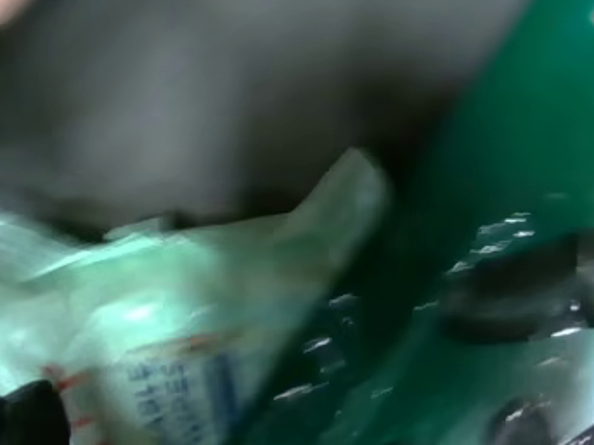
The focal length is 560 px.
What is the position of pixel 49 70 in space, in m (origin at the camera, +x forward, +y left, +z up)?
(0.108, 0.044, 0.027)

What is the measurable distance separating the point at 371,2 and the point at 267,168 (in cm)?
3.8

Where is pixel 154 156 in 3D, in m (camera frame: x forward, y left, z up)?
(0.116, 0.027, 0.013)

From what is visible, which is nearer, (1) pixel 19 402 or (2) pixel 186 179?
(1) pixel 19 402

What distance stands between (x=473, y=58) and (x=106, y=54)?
0.068 metres

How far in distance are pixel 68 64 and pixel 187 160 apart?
0.087 ft

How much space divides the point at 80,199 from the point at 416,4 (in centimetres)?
7.6

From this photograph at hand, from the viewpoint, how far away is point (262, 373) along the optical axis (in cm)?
11.0

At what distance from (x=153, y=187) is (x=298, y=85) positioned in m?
0.036

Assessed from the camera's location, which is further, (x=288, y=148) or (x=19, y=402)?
(x=288, y=148)

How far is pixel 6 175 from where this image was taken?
11.8cm

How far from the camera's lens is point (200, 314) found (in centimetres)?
10.9

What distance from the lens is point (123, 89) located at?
0.363 feet

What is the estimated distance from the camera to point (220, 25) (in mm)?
105

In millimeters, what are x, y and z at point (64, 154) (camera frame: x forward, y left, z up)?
(116, 44, 13)

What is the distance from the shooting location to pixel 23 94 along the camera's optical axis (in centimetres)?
11.0

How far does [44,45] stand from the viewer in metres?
0.105

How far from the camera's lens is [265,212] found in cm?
11.9

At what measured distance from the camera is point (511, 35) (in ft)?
0.335

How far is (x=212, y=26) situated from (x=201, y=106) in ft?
0.049
